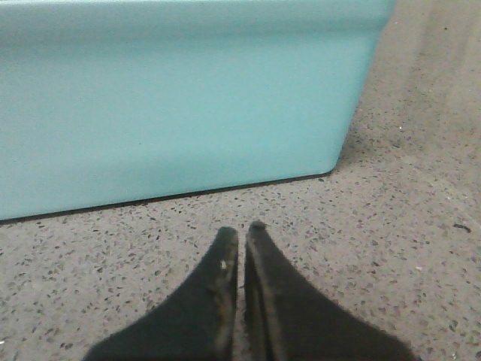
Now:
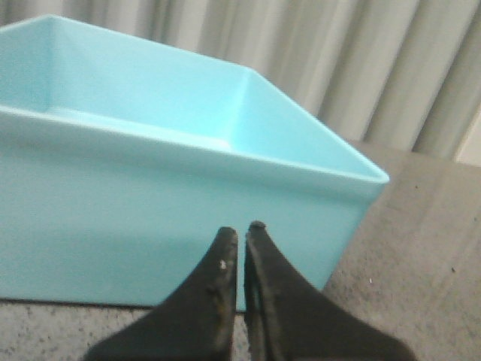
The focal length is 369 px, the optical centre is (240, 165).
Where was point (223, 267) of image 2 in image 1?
on the gripper
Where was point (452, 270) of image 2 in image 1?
out of view
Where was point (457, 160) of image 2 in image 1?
out of view
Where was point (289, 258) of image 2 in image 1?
[299, 115]
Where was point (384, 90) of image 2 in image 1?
out of view
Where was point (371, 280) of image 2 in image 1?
[401, 128]
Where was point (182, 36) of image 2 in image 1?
out of view
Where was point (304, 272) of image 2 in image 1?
[319, 128]
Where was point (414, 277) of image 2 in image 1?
[450, 115]
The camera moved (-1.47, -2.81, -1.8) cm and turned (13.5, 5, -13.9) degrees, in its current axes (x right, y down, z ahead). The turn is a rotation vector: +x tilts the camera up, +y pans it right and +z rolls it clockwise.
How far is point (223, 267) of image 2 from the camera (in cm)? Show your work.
In image 1: it moves with the camera, so can't triangulate
Estimated depth ≈ 8.4 cm
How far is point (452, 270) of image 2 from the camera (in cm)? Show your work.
In image 1: out of view, so can't triangulate
Estimated depth ≈ 36.1 cm
